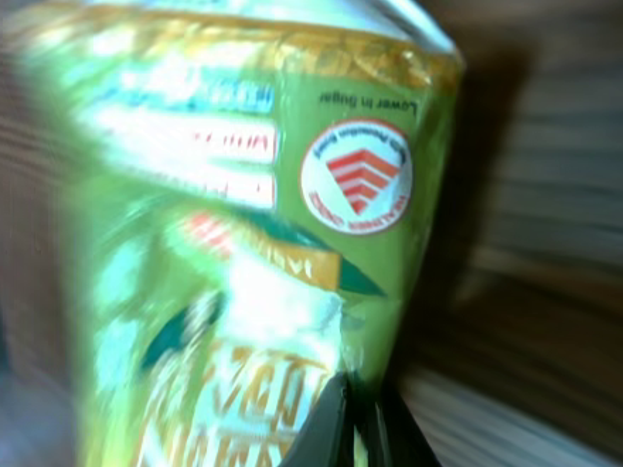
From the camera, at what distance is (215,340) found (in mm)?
149

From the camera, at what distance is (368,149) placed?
0.297 feet

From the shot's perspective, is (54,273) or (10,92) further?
(54,273)

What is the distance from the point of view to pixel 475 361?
3.63 inches

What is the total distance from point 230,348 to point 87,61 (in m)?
0.110

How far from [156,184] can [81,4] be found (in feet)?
0.216

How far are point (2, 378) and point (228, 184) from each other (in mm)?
352

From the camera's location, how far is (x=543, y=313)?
0.264 feet

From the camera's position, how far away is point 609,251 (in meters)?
0.070

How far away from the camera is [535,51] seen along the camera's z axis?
2.80 inches

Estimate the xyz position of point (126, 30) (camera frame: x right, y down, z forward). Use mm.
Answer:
(-55, -61, 144)

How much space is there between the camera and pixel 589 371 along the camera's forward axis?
0.077 metres

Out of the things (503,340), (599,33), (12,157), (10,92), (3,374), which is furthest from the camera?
(3,374)

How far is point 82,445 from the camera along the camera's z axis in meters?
0.276

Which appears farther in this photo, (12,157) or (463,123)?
(12,157)

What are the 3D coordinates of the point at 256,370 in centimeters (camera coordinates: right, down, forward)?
(-1.6, 4.0, 13.7)

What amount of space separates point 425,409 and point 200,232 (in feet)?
0.268

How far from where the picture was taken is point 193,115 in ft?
0.423

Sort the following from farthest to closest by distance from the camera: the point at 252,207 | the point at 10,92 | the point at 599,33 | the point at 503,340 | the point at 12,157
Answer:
the point at 12,157 > the point at 10,92 > the point at 252,207 > the point at 503,340 > the point at 599,33

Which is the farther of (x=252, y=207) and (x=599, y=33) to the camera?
(x=252, y=207)

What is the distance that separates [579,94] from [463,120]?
20 millimetres

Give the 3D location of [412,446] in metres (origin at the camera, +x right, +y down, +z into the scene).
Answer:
(0.014, 0.030, 0.064)

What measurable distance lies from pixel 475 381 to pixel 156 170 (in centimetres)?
11.3
